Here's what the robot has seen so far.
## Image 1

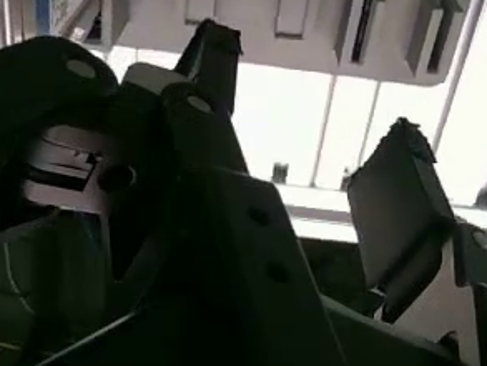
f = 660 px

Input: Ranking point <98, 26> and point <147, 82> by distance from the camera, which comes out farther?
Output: Point <98, 26> is more distant.
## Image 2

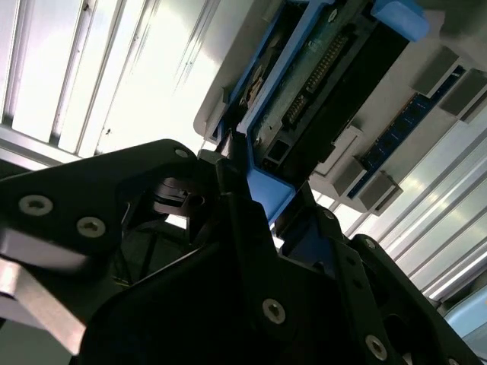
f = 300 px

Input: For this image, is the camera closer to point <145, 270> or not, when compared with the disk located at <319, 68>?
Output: Nope
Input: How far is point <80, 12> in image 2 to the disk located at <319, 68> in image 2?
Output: Somewhere around 20.6 centimeters.
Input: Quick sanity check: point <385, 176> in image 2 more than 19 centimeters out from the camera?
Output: Yep
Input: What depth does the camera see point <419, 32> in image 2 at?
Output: Estimated at 8.7 centimeters.
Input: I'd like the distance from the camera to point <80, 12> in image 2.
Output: Maybe 22.1 centimeters.
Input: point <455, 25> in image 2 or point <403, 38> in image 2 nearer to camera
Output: Point <403, 38> in image 2 is the nearer one.
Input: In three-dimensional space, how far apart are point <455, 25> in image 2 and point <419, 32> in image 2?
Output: About 3.9 centimeters apart.
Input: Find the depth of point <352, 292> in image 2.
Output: Estimated at 8.0 centimeters.
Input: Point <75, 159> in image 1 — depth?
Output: 10.7 centimeters, roughly.
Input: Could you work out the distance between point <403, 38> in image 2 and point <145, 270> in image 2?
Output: Roughly 125.0 centimeters in a straight line.
